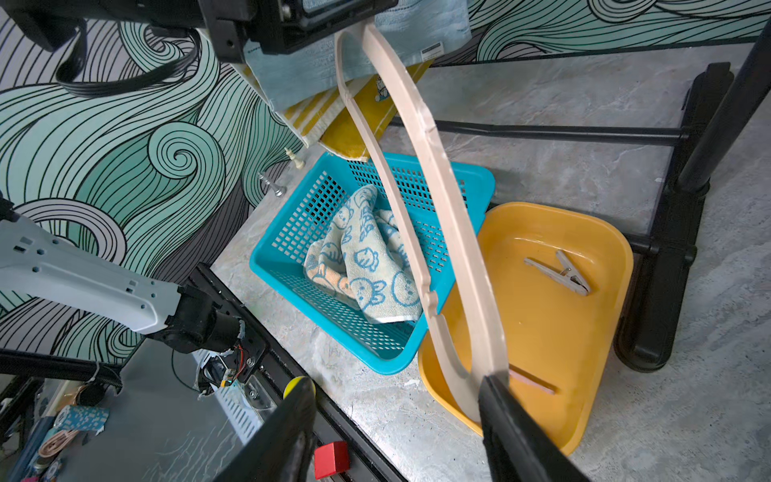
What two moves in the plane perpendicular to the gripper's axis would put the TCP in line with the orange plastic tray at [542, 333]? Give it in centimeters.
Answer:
Right 17.9 centimeters and down 15.5 centimeters
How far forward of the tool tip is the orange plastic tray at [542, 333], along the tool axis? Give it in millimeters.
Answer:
184 millimeters
